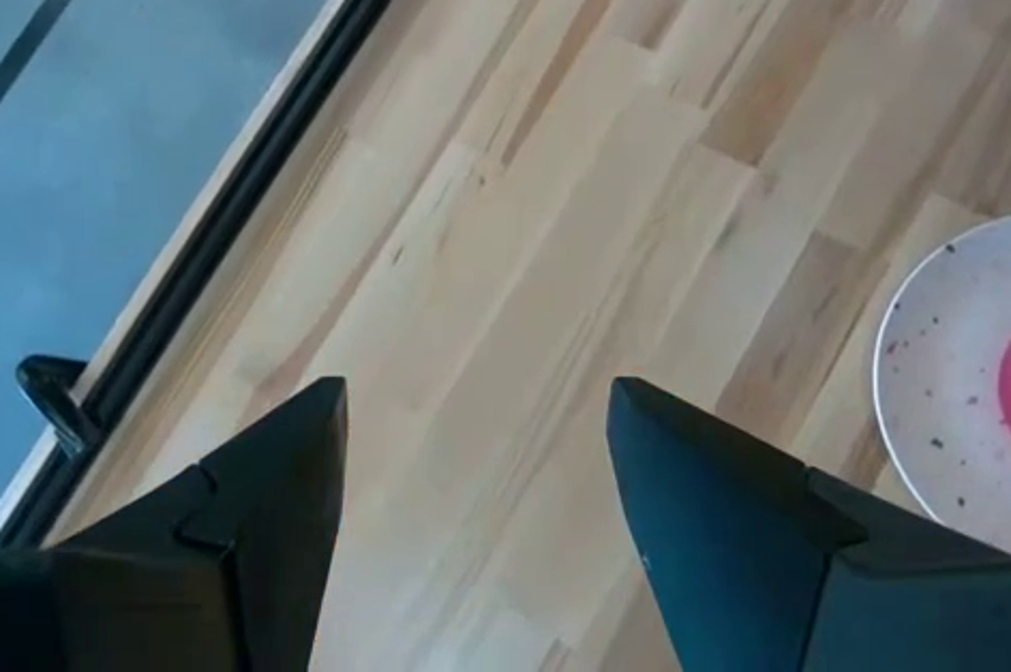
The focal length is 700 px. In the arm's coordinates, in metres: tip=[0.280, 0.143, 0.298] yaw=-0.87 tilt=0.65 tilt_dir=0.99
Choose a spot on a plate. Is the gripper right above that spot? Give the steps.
Plate: pixel (952, 384)
Where the gripper would land: (567, 467)
Offset right in the picture ≈ 0.210 m
Offset up in the picture ≈ 0.041 m
Picture right, in the arm's axes = (cos(yaw), sin(yaw)) = (cos(-0.87), sin(-0.87)) = (0.645, -0.764)
Picture up, in the arm's axes = (-sin(yaw), cos(yaw)) = (0.764, 0.645)
Move = offset right × picture right + offset up × picture up = 0.210 × (0.645, -0.764) + 0.041 × (0.764, 0.645) = (0.167, -0.134) m
Goal = tip + move = (0.280, 0.143) + (0.167, -0.134) = (0.447, 0.009) m
Distance to move = √(0.167² + (-0.134)²) = 0.214 m
Lined up (within 0.02 m)? 0.214 ≥ 0.02, so no
